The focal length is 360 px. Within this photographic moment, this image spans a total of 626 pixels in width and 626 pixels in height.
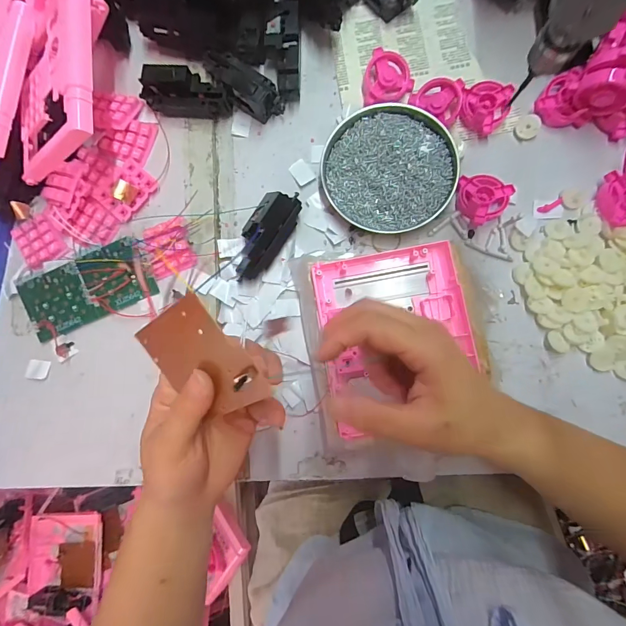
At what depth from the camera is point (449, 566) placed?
27.8cm

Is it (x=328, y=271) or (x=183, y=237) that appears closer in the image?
(x=328, y=271)

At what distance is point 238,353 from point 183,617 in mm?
229

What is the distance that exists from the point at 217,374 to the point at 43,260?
0.324 m

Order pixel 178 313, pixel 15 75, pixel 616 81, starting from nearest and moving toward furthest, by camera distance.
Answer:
1. pixel 178 313
2. pixel 616 81
3. pixel 15 75

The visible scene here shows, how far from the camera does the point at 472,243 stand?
377 millimetres

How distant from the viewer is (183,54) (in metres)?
0.423

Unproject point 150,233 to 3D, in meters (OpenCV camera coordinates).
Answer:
(-0.175, -0.086, 0.392)

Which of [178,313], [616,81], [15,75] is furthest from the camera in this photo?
[15,75]

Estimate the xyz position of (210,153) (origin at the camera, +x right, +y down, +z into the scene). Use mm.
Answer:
(-116, -180, 409)

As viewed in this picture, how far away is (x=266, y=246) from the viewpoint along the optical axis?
37.3 centimetres

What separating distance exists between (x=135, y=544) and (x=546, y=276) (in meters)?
0.420

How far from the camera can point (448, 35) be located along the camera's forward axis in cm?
40.4

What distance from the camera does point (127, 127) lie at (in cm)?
40.7

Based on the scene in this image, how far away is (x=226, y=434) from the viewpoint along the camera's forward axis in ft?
0.873

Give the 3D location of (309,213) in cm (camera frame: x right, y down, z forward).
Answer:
(-0.4, -10.8, 39.6)

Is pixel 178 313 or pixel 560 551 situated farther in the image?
pixel 560 551

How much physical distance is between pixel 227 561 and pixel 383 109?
67.5 cm

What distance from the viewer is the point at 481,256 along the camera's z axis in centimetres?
37.4

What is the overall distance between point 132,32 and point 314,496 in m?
0.576

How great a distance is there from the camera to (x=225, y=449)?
0.870ft

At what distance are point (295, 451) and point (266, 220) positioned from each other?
9.31 inches

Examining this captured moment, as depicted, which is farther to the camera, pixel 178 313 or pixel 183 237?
pixel 183 237
